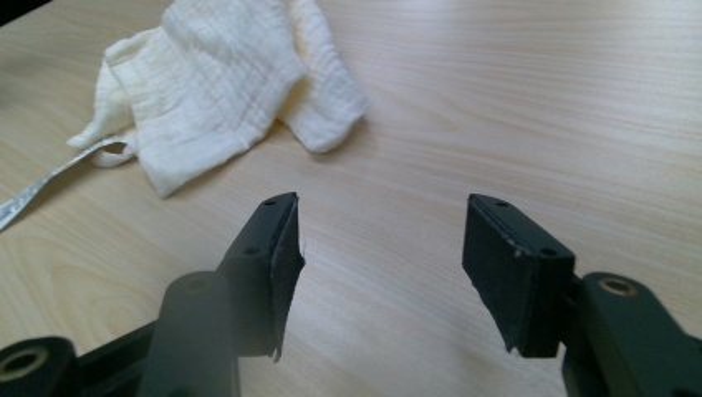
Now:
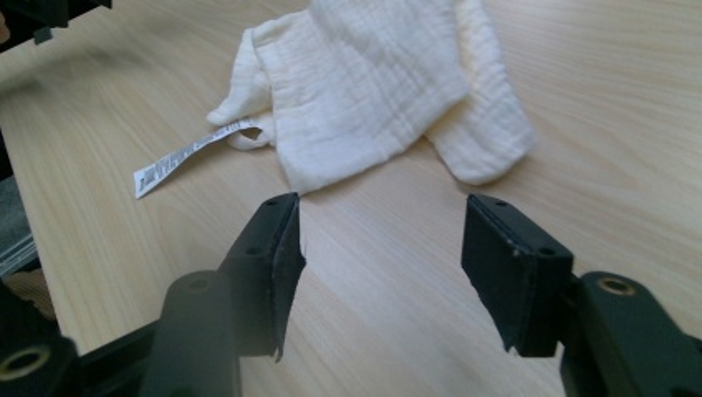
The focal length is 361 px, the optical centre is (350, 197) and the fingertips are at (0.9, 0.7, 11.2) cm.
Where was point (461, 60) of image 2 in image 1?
[296, 46]
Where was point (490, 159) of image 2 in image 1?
[331, 126]
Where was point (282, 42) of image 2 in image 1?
[138, 58]
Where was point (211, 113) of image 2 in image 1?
[72, 138]
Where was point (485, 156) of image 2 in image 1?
[328, 124]
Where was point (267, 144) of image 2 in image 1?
[133, 156]
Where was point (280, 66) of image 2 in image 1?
[138, 81]
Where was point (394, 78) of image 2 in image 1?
[242, 72]
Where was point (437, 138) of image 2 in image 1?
[291, 119]
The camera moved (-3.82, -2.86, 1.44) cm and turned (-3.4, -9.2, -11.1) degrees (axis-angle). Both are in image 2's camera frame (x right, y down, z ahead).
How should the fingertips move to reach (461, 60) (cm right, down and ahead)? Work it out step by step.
In image 1: (296, 46)
Lens distortion: small
Without the rotation = (296, 46) rotated by (3.4, 9.2, 11.1) degrees = (386, 19)
Shift in x = 386 - 461 = -75 px
Pixels from centre = 386 - 350 = 36 px
Depth = (focal length * move right - pixels from centre * move ahead) / shift = (361 * (-3.82) - 36 * 1.44) / (-75) = (-1379.02 - 51.84) / (-75) = -1430.86 / (-75) = 19.1 cm
Right of the camera = (x - centre x) * depth / focal length = (461 - 350) * 19.1 / 361 = 5.9 cm
Down from the camera = (y - centre y) * depth / focal length = (60 - 197) * 19.1 / 361 = -7.2 cm
Offset = (right, down, depth) - fingertips = (5.9, -7.2, 19.1) - (0.9, 0.7, 11.2) = (5.0, -7.9, 7.9) cm
Is that point where the fingertips would close? no
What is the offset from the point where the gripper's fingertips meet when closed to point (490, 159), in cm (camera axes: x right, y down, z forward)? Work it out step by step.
In image 1: (331, 126)
Lens distortion: small
Without the rotation = (331, 126) rotated by (3.4, 9.2, 11.1) degrees = (405, 106)
Shift in x = 405 - 490 = -85 px
Pixels from centre = 405 - 350 = 55 px
Depth = (focal length * move right - pixels from centre * move ahead) / shift = (361 * (-3.82) - 55 * 1.44) / (-85) = (-1379.02 - 79.2) / (-85) = -1458.22 / (-85) = 17.2 cm
Right of the camera = (x - centre x) * depth / focal length = (490 - 350) * 17.2 / 361 = 6.7 cm
Down from the camera = (y - centre y) * depth / focal length = (159 - 197) * 17.2 / 361 = -1.8 cm
Offset = (right, down, depth) - fingertips = (6.7, -1.8, 17.2) - (0.9, 0.7, 11.2) = (5.8, -2.5, 6.0) cm
Is that point where the fingertips would close? no
